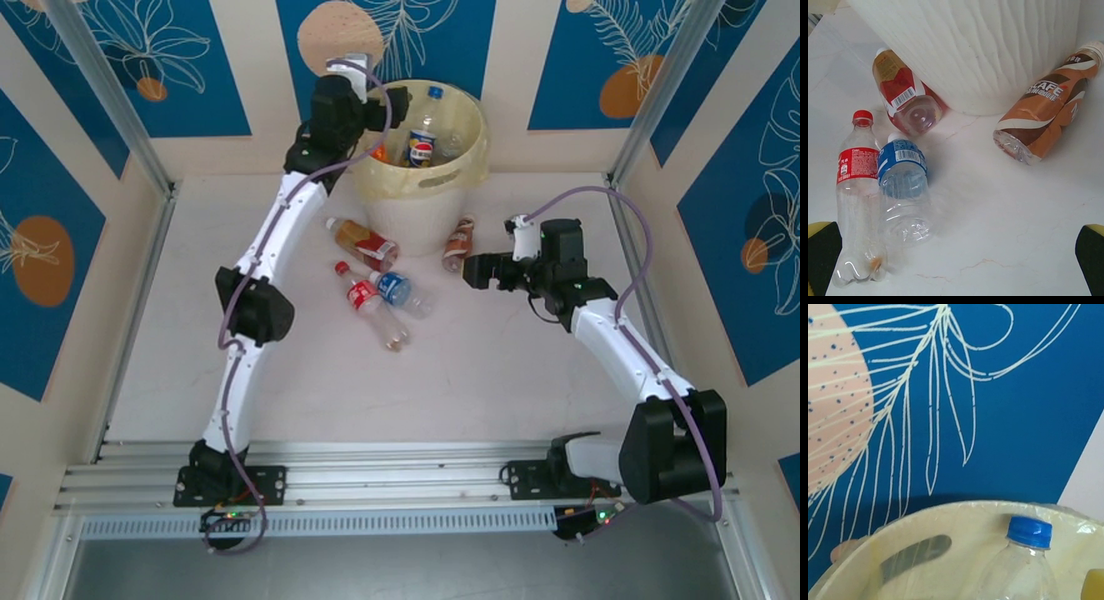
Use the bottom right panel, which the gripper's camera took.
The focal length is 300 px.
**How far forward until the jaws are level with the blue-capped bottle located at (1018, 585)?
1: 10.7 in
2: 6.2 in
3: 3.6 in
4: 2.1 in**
3

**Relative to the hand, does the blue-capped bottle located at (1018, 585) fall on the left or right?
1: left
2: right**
2

